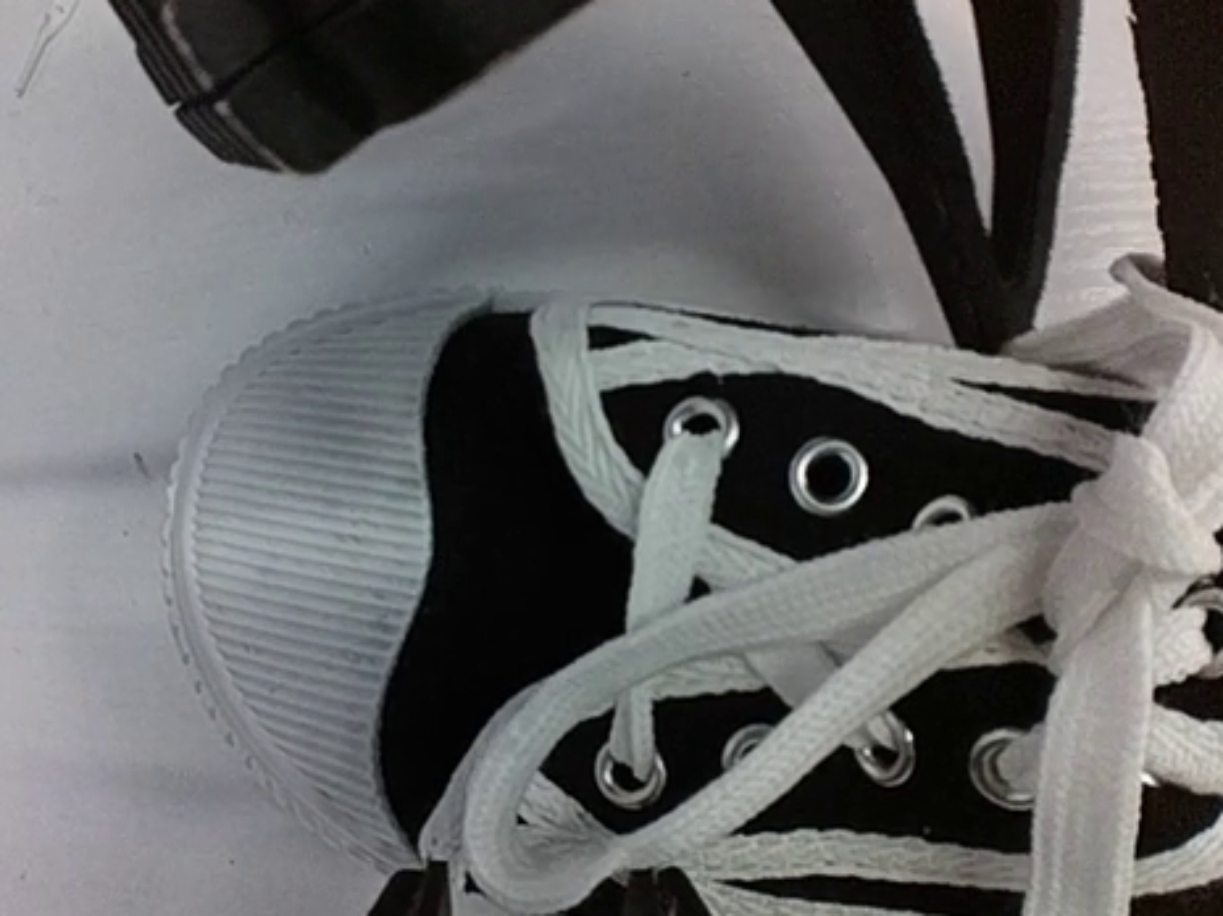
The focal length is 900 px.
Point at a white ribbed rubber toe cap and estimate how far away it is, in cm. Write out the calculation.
Location: (298, 506)
Endpoints: (277, 798), (337, 314)
Span in pixels = sqrt((337 - 277)^2 + (798 - 314)^2) = 488 px
Actual span: about 6.9 cm
Distance = focal length * actual span / span in pixels = 900 * 6.9 / 488 = 12.7 cm
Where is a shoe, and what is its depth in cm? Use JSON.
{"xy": [995, 669], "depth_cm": 7.6}
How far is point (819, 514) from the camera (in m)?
0.093
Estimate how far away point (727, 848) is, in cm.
9.2
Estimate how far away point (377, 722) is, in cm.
10.8
